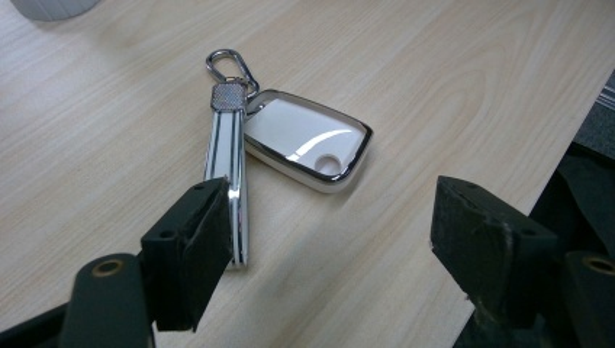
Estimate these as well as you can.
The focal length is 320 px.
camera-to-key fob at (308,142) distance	15.4 centimetres.
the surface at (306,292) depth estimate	13.5 centimetres.
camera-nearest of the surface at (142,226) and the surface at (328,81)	The surface at (142,226).
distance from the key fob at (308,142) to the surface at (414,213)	6.2 centimetres.
